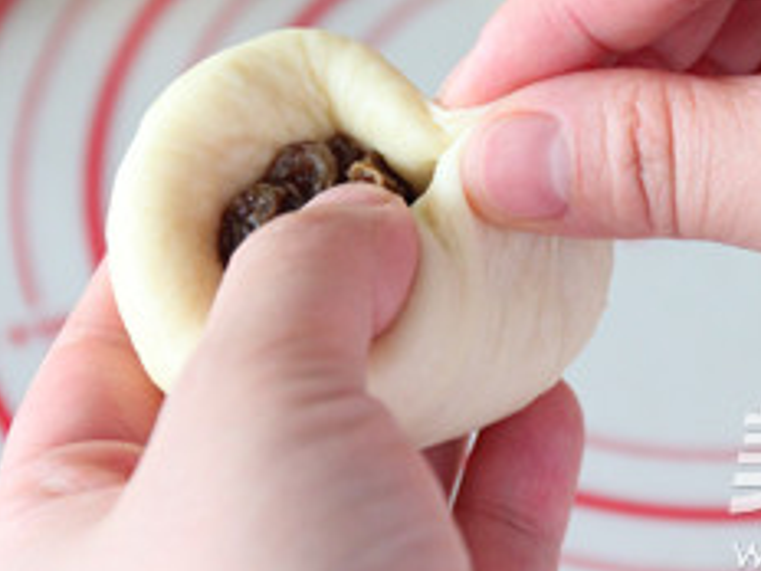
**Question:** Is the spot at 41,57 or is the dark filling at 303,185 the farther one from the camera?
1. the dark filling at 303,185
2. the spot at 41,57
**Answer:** 2

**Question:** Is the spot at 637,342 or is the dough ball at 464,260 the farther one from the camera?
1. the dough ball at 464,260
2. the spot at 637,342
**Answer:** 2

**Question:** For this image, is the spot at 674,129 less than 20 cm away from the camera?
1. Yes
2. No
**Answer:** 2

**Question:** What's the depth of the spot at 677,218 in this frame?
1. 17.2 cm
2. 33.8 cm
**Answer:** 2

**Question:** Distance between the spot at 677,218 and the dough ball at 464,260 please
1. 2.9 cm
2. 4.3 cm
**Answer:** 1

